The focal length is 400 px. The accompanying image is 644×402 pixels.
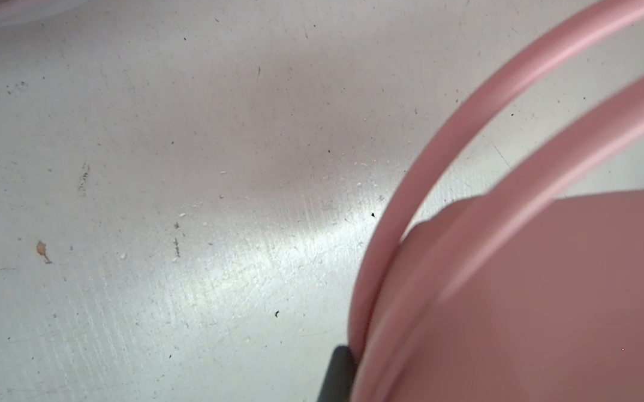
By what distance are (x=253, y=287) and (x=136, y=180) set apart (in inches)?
3.45

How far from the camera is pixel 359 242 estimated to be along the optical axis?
0.276m

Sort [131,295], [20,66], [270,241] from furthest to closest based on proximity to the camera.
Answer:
[270,241]
[131,295]
[20,66]

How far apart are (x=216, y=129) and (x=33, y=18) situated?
0.087 meters

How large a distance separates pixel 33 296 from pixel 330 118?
6.57 inches

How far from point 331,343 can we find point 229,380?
66 mm

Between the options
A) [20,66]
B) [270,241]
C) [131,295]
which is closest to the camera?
[20,66]

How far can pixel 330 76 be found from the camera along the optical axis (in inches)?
9.33

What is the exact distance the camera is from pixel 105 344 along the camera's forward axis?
0.739 ft

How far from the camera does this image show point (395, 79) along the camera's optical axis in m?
0.256

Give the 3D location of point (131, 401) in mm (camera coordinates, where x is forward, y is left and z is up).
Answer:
(239, 99, -96)

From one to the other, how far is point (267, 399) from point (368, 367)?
0.230 m

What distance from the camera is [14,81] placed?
0.590 ft

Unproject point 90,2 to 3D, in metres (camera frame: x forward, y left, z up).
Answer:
(0.182, 0.104, 0.084)

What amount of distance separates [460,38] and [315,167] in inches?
5.42

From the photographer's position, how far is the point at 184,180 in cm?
22.0

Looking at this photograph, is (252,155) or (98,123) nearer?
(98,123)

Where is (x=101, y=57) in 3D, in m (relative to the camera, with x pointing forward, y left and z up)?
(0.190, 0.101, 0.063)

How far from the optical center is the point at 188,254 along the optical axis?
23.1cm

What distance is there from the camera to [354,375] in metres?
0.086

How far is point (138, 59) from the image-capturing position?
0.641 ft

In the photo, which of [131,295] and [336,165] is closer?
[131,295]
